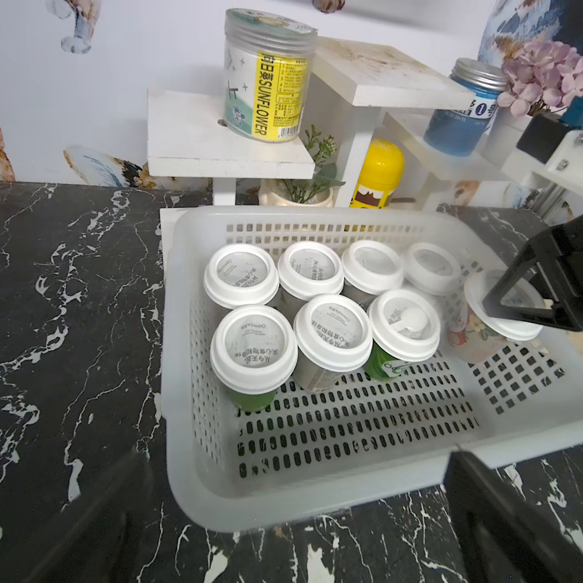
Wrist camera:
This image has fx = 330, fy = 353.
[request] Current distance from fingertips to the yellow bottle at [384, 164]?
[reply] 15.8 in away.
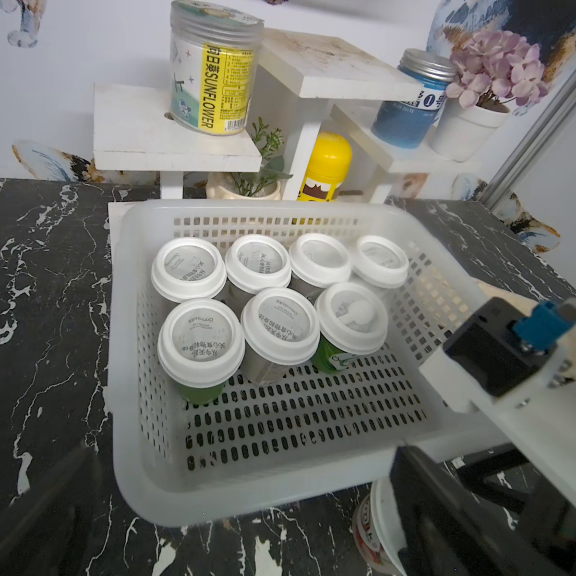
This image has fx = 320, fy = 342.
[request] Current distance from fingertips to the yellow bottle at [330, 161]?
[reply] 15.6 in away.
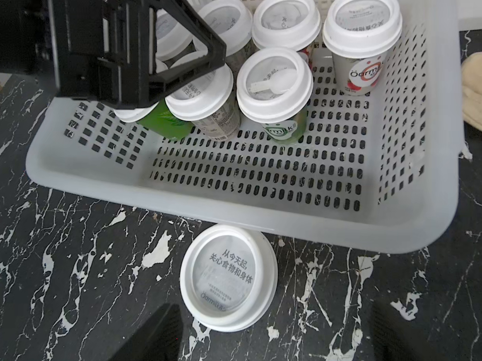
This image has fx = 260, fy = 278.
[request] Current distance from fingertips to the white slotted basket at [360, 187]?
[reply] 7.4 in away.
